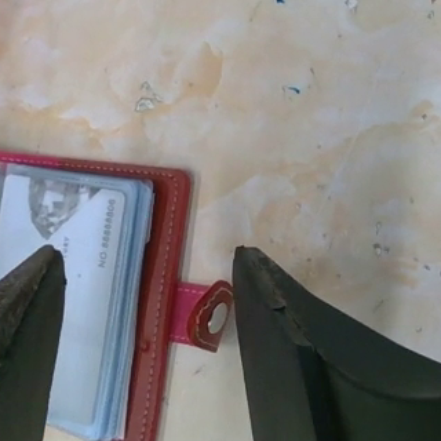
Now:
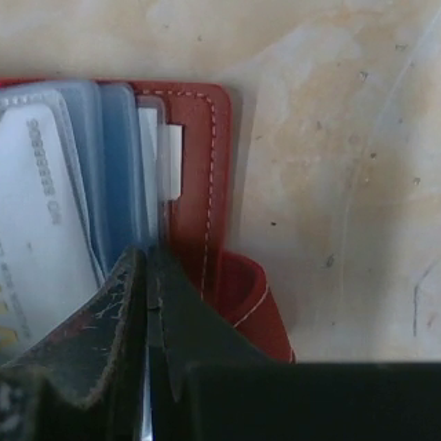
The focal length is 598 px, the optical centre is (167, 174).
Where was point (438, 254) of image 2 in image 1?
hidden
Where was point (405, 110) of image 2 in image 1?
[327, 228]
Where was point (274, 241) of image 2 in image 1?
hidden
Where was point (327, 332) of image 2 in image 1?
hidden
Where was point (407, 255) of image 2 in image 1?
hidden
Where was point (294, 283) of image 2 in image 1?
hidden
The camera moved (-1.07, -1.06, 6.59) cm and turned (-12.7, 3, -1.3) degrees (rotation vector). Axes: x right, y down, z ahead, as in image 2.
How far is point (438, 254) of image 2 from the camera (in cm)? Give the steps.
In image 1: hidden, so can't triangulate
Depth ≈ 13.2 cm
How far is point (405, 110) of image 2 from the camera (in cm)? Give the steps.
In image 1: (327, 228)
Lens distortion: small
With the camera's turn undone = (327, 228) rotated by (12.7, -3, 1.3) degrees = (295, 98)
Parallax in x = 295 - 405 = -110 px
Pixels from centre = 295 - 167 = 128 px
Depth = (focal length * move right - pixels from centre * move ahead) / parallax = (598 * (-1.07) - 128 * 6.59) / (-110) = (-639.86 - 843.52) / (-110) = -1483.38 / (-110) = 13.5 cm
